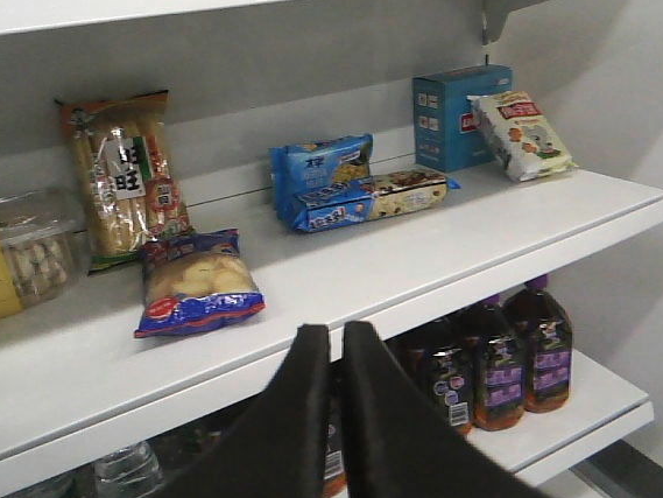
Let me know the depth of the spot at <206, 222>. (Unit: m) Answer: 0.806
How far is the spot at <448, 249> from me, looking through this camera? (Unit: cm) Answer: 66.2
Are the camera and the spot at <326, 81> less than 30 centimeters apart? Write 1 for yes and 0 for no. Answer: 0
